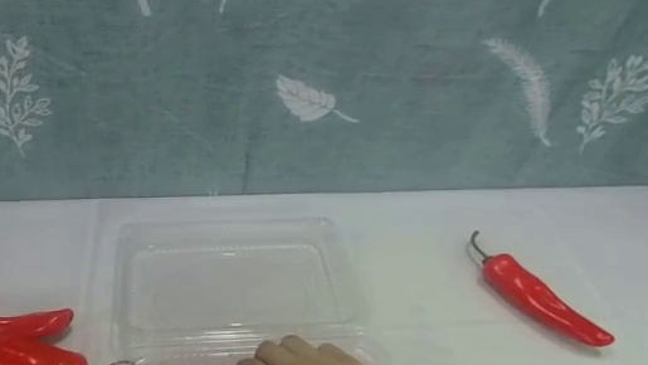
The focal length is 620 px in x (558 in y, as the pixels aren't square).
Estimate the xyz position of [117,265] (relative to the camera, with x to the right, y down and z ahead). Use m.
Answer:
(-0.208, 0.094, 0.602)

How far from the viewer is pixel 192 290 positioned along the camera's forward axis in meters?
0.595

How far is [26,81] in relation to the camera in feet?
1.826

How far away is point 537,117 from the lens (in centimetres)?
72.9

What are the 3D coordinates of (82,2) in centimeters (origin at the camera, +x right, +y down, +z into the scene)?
(-20.5, -17.3, 50.7)

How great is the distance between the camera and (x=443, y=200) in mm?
770

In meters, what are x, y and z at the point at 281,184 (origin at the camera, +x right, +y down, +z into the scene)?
(-0.051, 0.002, 0.723)

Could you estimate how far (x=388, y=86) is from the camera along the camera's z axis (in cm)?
65.8

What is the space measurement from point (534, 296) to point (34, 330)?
46.6 centimetres

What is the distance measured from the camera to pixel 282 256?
2.140 ft

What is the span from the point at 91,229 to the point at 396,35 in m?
0.378

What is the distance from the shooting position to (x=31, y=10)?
503mm

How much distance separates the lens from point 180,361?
0.531 m

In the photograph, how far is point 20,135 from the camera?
1.959ft
